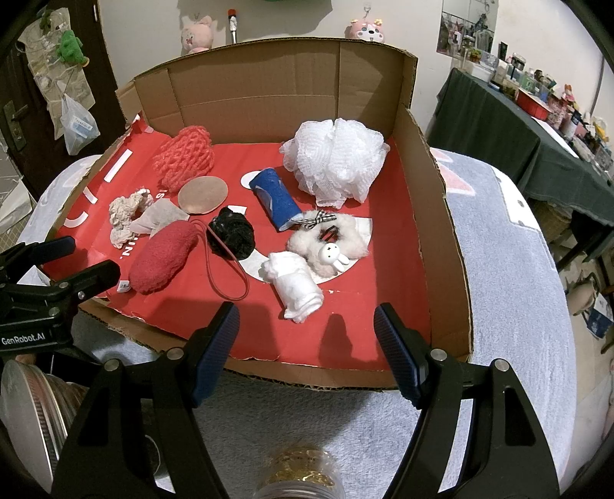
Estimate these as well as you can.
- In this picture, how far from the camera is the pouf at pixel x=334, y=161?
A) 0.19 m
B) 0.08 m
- A
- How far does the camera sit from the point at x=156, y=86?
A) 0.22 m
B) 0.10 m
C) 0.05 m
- A
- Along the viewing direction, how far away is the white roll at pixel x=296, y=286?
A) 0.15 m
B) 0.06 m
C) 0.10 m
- A
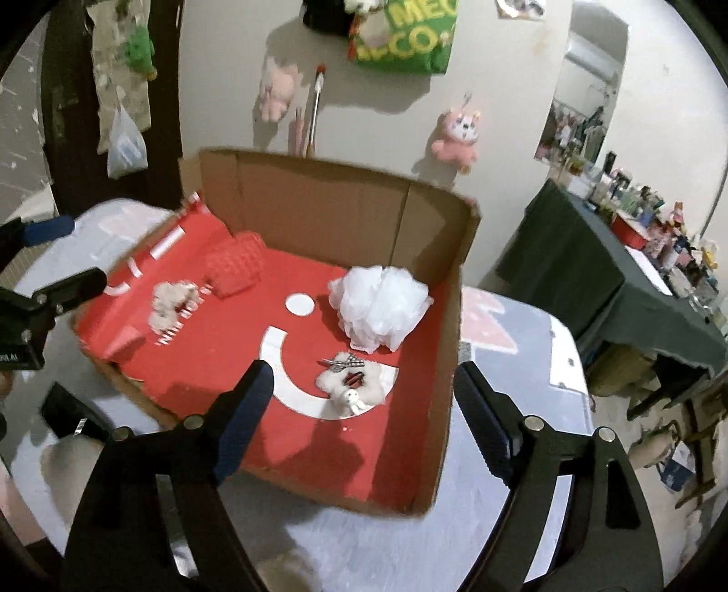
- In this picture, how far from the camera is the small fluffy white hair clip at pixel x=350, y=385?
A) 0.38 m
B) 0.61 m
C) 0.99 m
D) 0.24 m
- D
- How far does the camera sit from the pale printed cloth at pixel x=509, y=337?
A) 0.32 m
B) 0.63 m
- A
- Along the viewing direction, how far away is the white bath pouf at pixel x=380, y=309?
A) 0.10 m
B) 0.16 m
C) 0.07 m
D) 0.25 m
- D
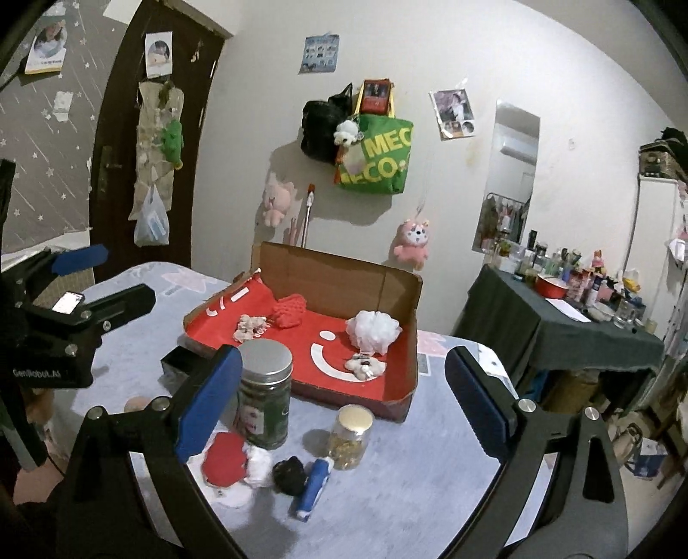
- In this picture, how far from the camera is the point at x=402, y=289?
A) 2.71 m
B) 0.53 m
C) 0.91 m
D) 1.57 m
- B
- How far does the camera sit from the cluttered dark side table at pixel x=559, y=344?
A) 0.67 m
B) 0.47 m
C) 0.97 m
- A
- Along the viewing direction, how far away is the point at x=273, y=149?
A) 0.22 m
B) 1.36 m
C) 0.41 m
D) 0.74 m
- B
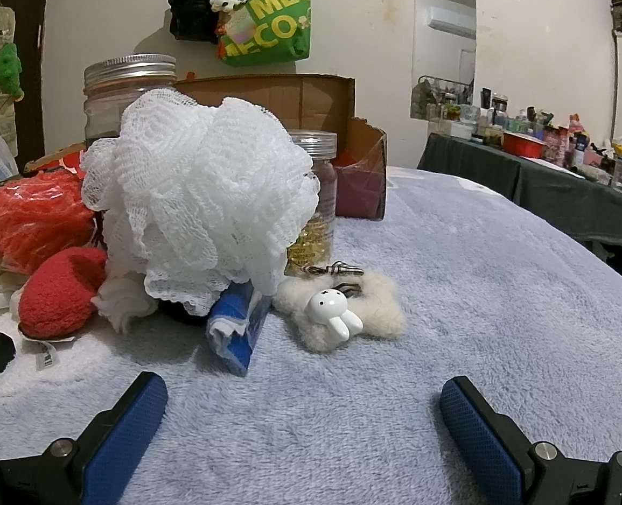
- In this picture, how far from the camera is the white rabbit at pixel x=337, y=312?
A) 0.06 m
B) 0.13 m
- B
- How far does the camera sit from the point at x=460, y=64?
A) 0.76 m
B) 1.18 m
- B
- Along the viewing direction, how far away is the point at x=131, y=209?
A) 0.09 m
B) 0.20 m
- A
